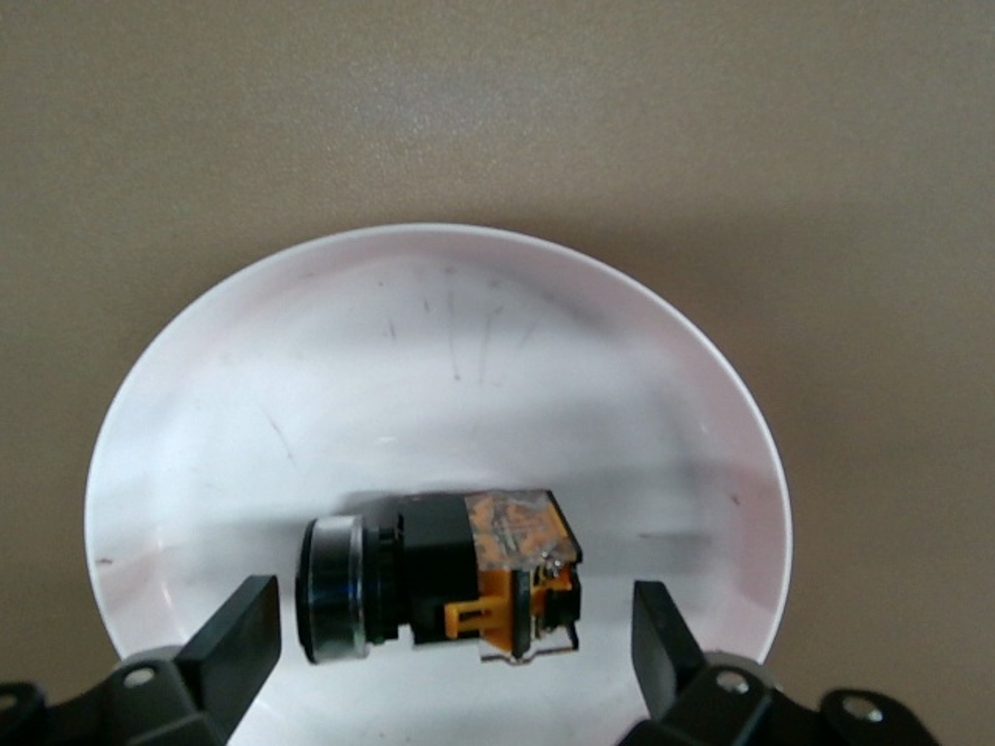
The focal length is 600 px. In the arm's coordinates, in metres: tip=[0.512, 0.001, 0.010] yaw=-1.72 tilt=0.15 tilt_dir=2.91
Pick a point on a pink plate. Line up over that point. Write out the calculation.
Pink plate: at (437, 358)
Where the gripper would land: (461, 594)
Gap right in the image ≈ -0.005 m
Gap up in the image ≈ 0.064 m
Image right, in the arm's axes = (cos(yaw), sin(yaw)) = (cos(-1.72), sin(-1.72)) = (-0.149, -0.989)
Image up, in the arm's axes = (-sin(yaw), cos(yaw)) = (0.989, -0.149)
Move = gap right × image right + gap up × image up = -0.005 × (-0.149, -0.989) + 0.064 × (0.989, -0.149) = (0.064, -0.005) m
Goal = tip + move = (0.512, 0.001) + (0.064, -0.005) = (0.576, -0.004) m
Length of the move = √(0.064² + (-0.005)²) = 0.064 m
Lined up to begin with (within 0.02 m)? 0.064 ≥ 0.02, so no
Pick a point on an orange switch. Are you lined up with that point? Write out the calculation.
Orange switch: at (495, 611)
Where the gripper would land: (461, 594)
Gap right in the image ≈ 0.010 m
Gap up in the image ≈ 0.010 m, after correcting for the viewing angle (in raw pixels, the point is below the landing spot)
Image right, in the arm's axes = (cos(yaw), sin(yaw)) = (cos(-1.72), sin(-1.72)) = (-0.149, -0.989)
Image up, in the arm's axes = (-sin(yaw), cos(yaw)) = (0.989, -0.149)
Move = gap right × image right + gap up × image up = 0.010 × (-0.149, -0.989) + 0.010 × (0.989, -0.149) = (0.008, -0.011) m
Goal = tip + move = (0.512, 0.001) + (0.008, -0.011) = (0.520, -0.010) m
Length of the move = √(0.008² + (-0.011)²) = 0.014 m
Lined up (within 0.02 m)? 0.014 < 0.02, so yes
